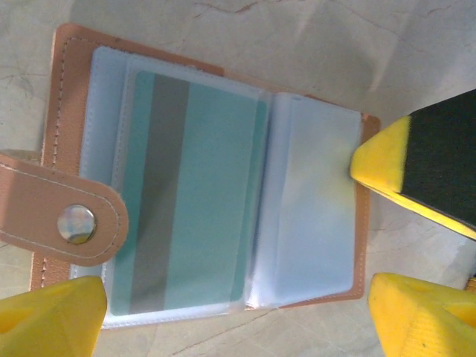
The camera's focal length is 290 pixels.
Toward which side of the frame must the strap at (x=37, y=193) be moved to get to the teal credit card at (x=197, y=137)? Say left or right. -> right
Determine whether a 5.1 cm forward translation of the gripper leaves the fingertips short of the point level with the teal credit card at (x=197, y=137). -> no
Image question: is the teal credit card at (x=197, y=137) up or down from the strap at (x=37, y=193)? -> up
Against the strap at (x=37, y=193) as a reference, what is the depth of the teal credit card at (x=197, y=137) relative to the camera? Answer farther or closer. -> farther
